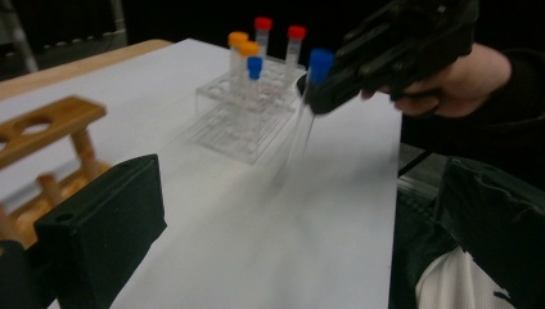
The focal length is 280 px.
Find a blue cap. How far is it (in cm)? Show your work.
Pixel: (323, 57)
Opposite edges: (318, 83), (322, 50)
Span in pixels = sqrt((322 - 318)^2 + (83 - 50)^2) = 33 px
Actual span: about 2.4 cm
Depth = focal length * actual span / span in pixels = 280 * 2.4 / 33 = 20.4 cm
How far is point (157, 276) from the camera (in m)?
0.209
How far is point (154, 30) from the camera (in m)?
1.408
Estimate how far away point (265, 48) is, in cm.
39.2
